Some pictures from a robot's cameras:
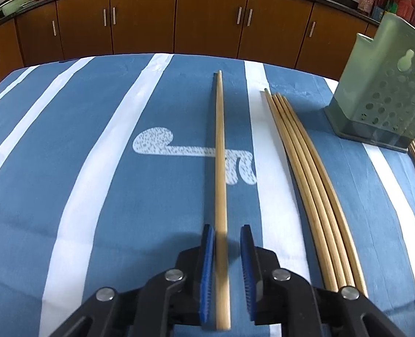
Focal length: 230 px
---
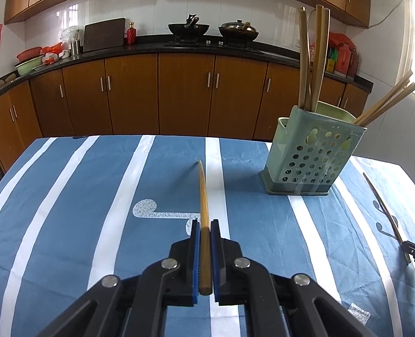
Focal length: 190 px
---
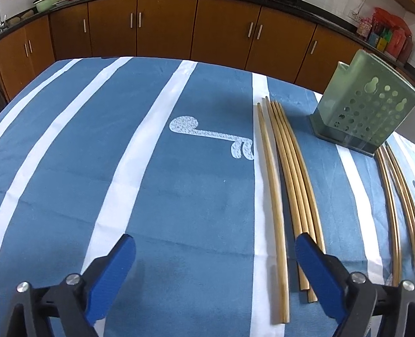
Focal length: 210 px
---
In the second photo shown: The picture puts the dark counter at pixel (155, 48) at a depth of 105.6 cm.
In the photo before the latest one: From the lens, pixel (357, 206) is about 28.4 cm away.
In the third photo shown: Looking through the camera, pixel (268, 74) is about 129.7 cm away.
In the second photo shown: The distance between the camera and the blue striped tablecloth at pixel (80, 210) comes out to 22.7 cm.
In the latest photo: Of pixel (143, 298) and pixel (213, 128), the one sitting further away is pixel (213, 128).
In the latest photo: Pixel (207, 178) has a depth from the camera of 19.1 cm.
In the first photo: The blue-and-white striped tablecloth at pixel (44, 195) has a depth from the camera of 13.7 cm.
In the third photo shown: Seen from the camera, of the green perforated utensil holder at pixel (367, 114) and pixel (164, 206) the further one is the green perforated utensil holder at pixel (367, 114).
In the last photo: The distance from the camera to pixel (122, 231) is 14.8 cm.
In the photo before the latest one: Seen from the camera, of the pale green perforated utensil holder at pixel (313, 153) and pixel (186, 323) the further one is the pale green perforated utensil holder at pixel (313, 153).
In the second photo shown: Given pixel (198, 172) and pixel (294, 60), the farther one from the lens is pixel (294, 60).
